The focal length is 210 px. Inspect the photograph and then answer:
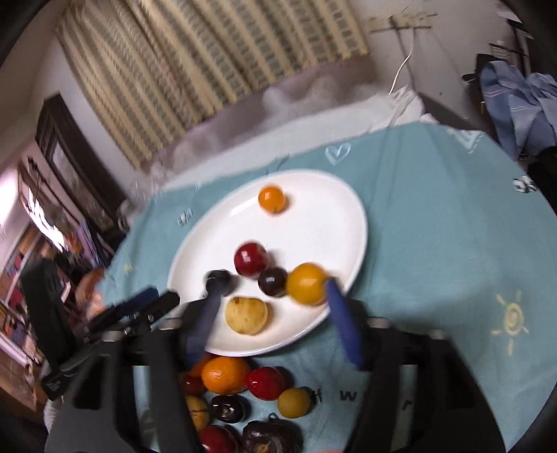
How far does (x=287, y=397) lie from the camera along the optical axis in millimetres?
124

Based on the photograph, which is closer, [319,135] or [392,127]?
[392,127]

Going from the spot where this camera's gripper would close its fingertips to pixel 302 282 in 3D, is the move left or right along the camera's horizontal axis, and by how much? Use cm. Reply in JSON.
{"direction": "right", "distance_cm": 2.1}

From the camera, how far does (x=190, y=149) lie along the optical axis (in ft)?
3.69

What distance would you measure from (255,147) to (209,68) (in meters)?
0.52

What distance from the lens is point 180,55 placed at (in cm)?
59.1

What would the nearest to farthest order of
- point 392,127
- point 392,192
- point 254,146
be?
point 392,192
point 392,127
point 254,146

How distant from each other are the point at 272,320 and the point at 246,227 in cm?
15.5

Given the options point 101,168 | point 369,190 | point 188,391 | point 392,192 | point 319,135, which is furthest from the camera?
point 101,168

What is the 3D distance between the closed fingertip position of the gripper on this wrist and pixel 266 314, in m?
0.07

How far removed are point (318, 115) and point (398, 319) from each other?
19.27 inches

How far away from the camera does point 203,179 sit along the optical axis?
0.56 metres

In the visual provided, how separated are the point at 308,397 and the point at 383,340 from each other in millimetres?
105

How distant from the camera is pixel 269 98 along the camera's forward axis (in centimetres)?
88.4

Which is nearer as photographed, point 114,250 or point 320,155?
point 320,155

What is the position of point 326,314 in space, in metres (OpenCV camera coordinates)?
(0.038, 0.064, 0.146)

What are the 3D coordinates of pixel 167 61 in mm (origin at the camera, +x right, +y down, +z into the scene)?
(-464, -712, 622)

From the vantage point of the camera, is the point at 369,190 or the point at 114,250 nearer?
the point at 369,190

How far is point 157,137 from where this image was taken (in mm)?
1017

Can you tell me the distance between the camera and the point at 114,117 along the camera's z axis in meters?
0.90

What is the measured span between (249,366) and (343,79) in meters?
1.05

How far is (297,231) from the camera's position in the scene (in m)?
0.26

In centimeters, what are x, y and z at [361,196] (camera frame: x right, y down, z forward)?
(10.5, -3.8, 24.5)

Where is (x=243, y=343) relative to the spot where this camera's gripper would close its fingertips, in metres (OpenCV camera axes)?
(-0.031, 0.069, 0.044)

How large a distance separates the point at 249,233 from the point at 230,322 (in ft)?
0.47

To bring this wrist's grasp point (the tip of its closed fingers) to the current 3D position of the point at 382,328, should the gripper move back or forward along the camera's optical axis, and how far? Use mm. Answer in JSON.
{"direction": "back", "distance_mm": 58}

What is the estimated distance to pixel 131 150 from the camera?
1.07m
